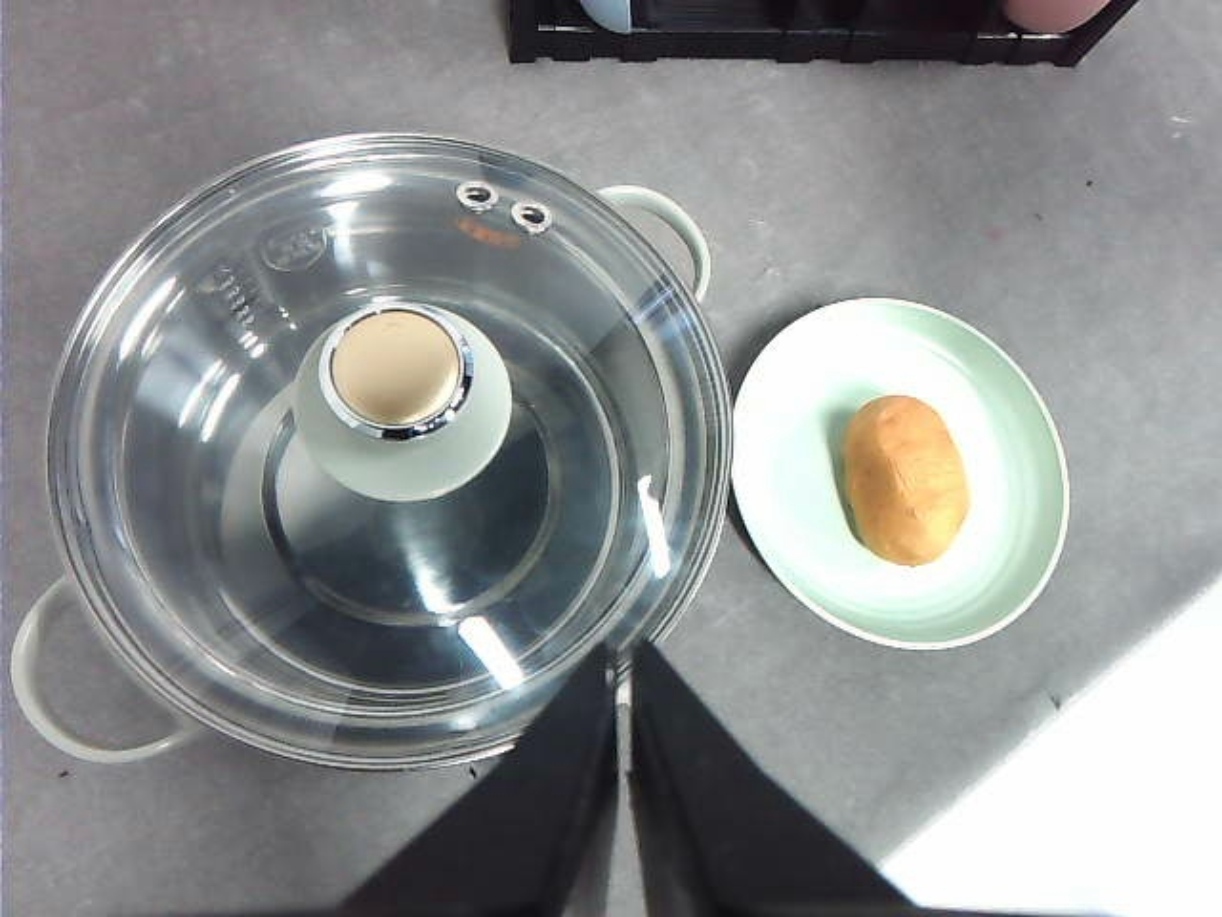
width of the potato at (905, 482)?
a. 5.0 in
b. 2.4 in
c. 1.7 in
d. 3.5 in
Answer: b. 2.4 in
